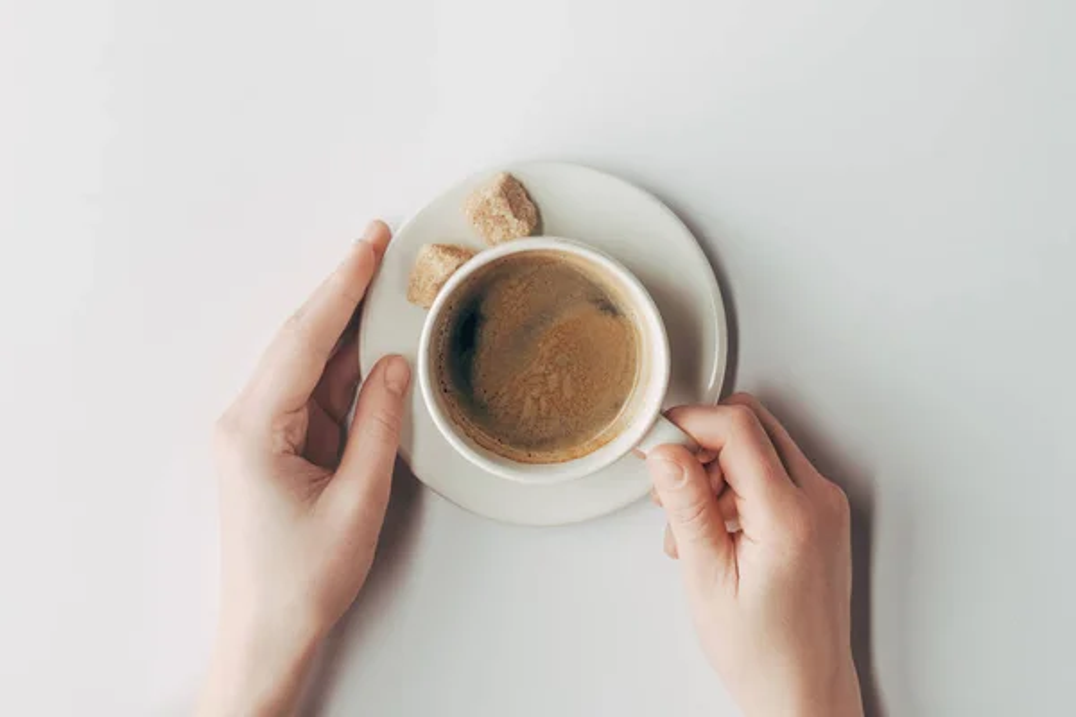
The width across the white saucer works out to 143 mm.
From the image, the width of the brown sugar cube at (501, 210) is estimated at 27 mm.
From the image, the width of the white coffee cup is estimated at 89 mm.
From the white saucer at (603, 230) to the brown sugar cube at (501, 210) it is 41 mm.
